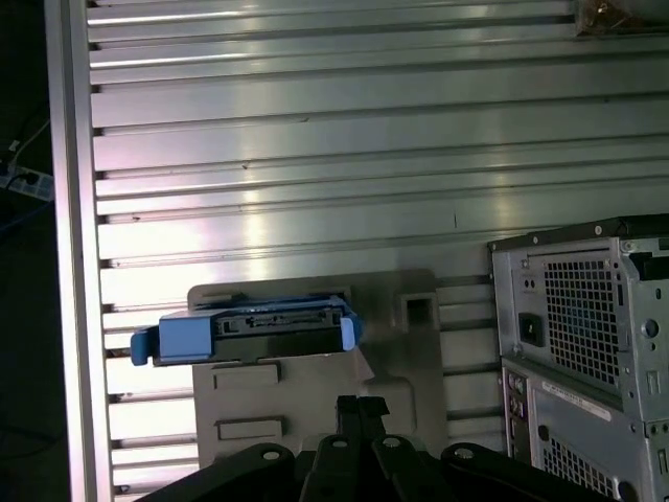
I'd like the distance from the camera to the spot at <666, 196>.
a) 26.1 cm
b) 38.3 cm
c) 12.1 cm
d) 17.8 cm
b
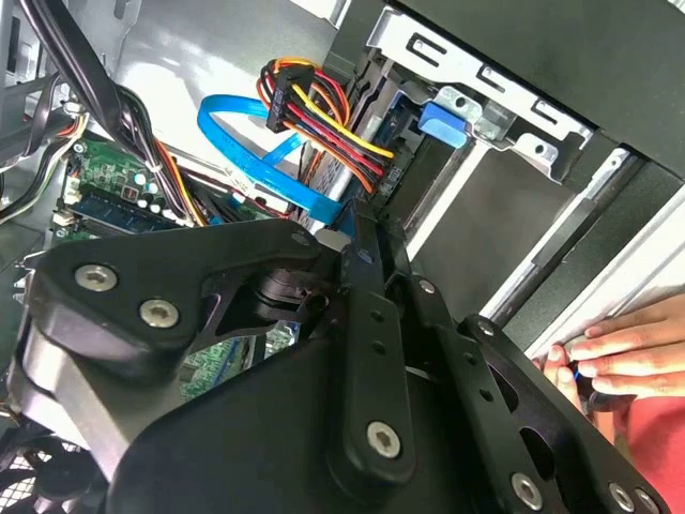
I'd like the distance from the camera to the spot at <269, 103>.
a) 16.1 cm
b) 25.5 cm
a
